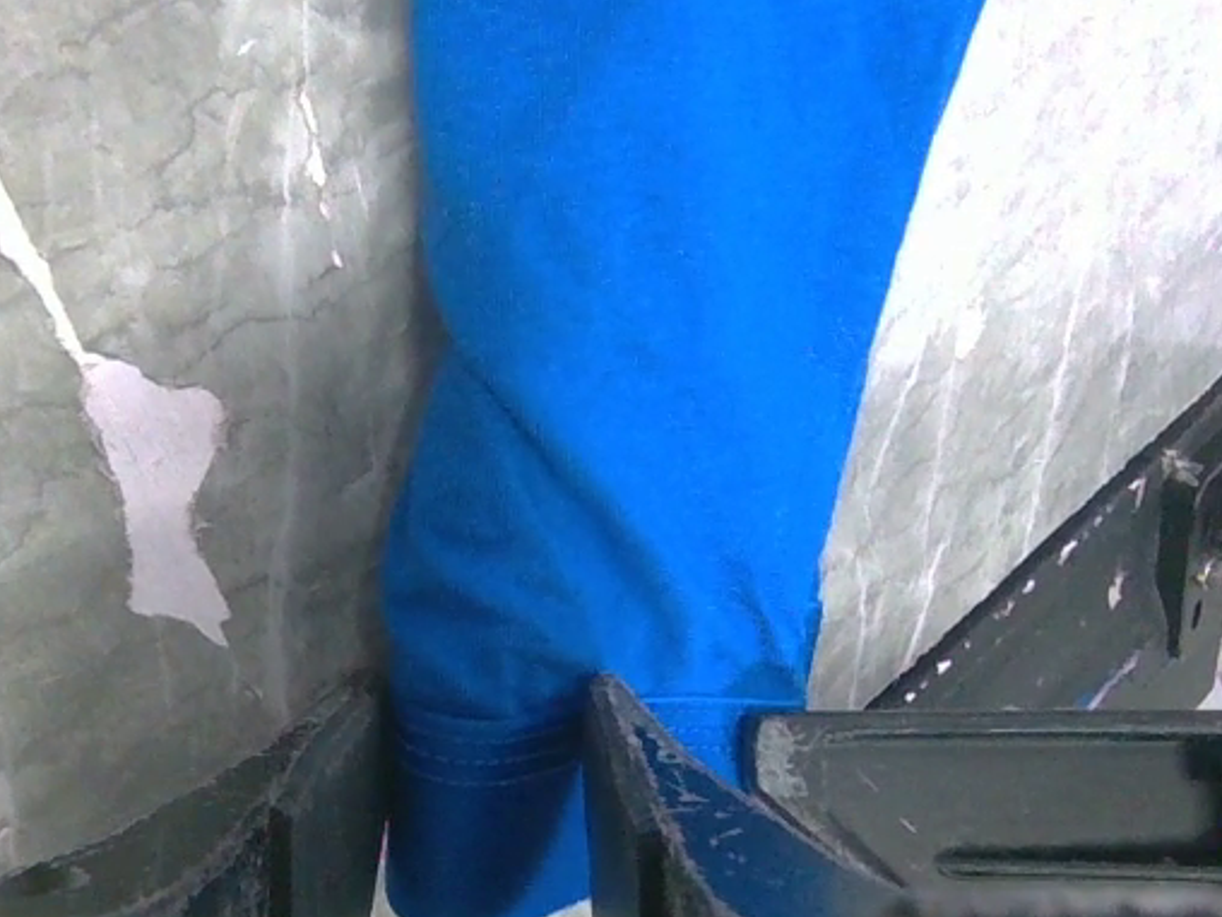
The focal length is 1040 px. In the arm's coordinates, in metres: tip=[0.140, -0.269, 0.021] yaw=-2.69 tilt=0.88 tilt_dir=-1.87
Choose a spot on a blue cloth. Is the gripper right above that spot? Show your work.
Blue cloth: pixel (677, 126)
Where the gripper would land: (479, 686)
Error right in the picture ≈ 0.026 m
Error up in the picture ≈ 0.076 m
Picture right, in the arm's axes = (cos(yaw), sin(yaw)) = (cos(-2.69), sin(-2.69)) = (-0.900, -0.436)
Picture up, in the arm's axes = (-sin(yaw), cos(yaw)) = (0.436, -0.900)
Move = error right * picture right + error up * picture up = 0.026 * (-0.900, -0.436) + 0.076 * (0.436, -0.900) = (0.010, -0.080) m
New position = tip + move = (0.140, -0.269) + (0.010, -0.080) = (0.150, -0.349) m
Distance to move = sqrt(0.010^2 + (-0.080)^2) = 0.081 m
Lined up (within 0.02 m)? 0.081 >= 0.02, so no
